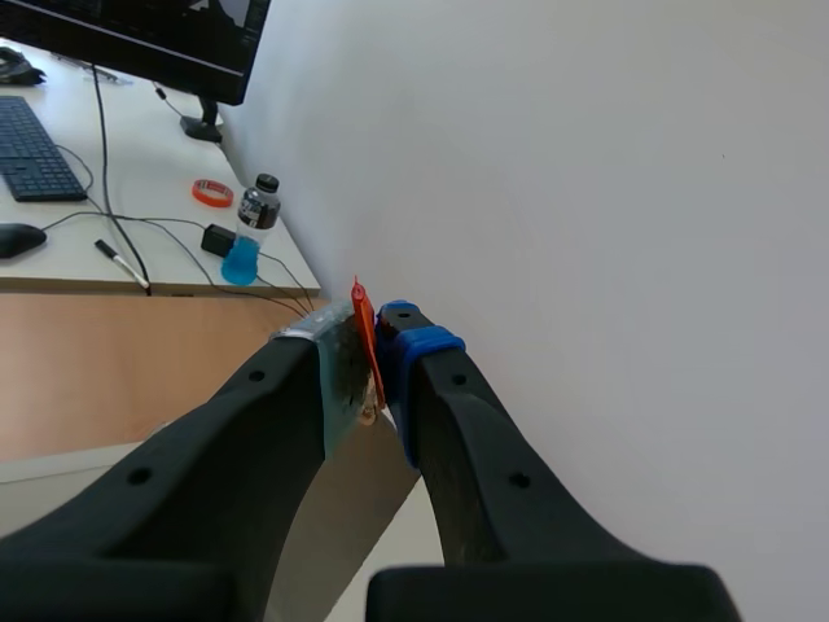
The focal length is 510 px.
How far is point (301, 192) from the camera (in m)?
1.207
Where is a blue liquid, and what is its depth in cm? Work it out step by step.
Location: (240, 262)
Edges: (238, 284), (241, 236)
Size in the image = √((241 − 238)² + (284 − 236)²) = 48 px
True size ≈ 9.5 cm
Distance = focal length × true size / size in the image = 510 × 9.5 / 48 = 100.9 cm
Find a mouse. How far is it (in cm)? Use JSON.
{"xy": [18, 239], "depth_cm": 80.8}
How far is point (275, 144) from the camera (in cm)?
130.9
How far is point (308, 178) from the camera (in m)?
1.179
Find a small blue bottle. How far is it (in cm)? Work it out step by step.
Location: (261, 206)
Edges: (237, 224), (266, 234)
Size in the image = √((266 − 237)² + (234 − 224)²) = 31 px
True size ≈ 5.7 cm
Distance = focal length × true size / size in the image = 510 × 5.7 / 31 = 93.8 cm
